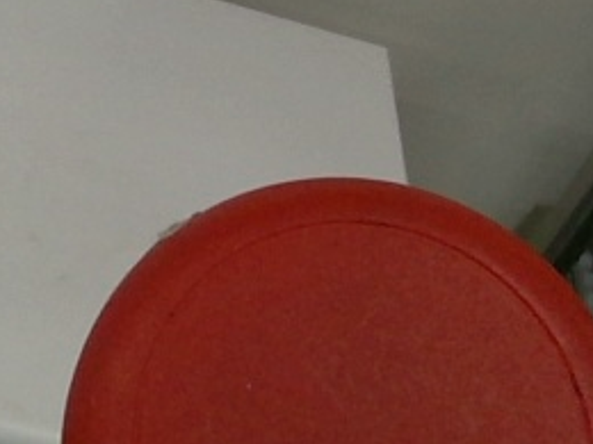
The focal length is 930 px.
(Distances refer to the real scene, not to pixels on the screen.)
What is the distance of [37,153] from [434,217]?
55.4 cm

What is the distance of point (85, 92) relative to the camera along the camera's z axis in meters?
0.656

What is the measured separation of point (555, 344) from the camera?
0.067 metres

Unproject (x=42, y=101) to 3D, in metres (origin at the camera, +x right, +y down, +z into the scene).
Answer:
(-0.181, -0.086, 0.632)

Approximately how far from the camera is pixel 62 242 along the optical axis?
1.777ft

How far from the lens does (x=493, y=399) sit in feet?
0.200

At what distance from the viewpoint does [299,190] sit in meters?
0.067

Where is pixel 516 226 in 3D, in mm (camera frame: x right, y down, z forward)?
(334, 4, 1456)

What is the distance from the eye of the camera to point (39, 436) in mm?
444

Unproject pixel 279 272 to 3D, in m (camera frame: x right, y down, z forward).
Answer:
(-0.001, 0.003, 0.067)

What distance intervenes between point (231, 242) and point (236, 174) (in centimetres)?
58.3

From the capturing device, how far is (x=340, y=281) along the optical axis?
6.7 centimetres

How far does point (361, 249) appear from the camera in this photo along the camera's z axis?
0.067m

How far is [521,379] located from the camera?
0.219ft

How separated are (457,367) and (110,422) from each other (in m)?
0.023
